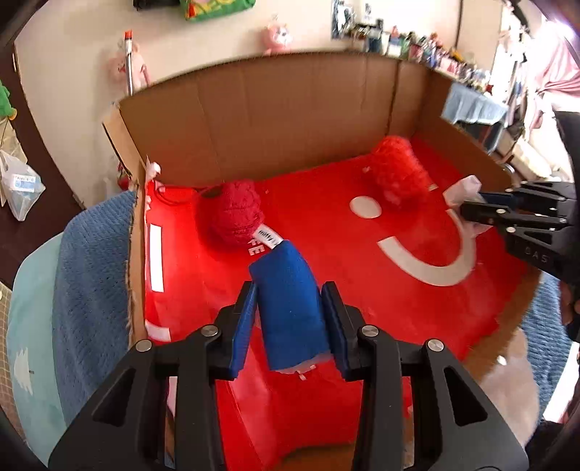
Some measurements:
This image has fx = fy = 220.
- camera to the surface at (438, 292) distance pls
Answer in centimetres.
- 16.4 cm
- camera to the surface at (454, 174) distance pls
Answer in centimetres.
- 23.7 cm
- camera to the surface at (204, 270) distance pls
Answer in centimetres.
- 16.6 cm
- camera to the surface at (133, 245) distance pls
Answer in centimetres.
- 12.7 cm
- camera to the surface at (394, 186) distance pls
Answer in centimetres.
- 21.4 cm
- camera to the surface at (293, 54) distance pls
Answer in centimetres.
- 15.4 cm
